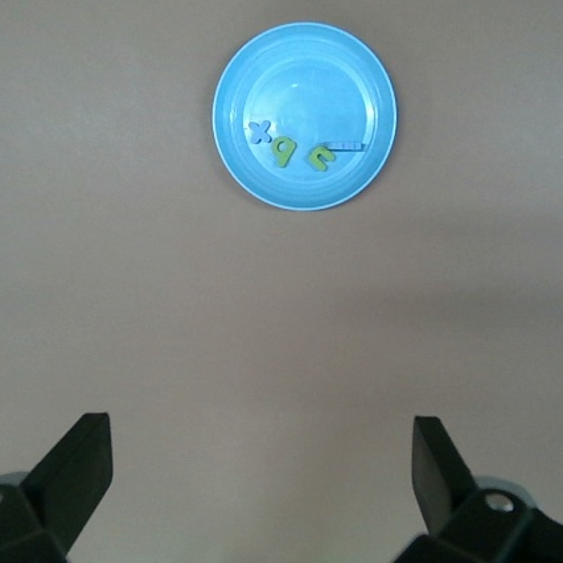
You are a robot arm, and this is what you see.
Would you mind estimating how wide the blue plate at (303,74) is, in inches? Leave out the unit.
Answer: 7.9
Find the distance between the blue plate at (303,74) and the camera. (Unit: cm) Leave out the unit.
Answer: 56.6
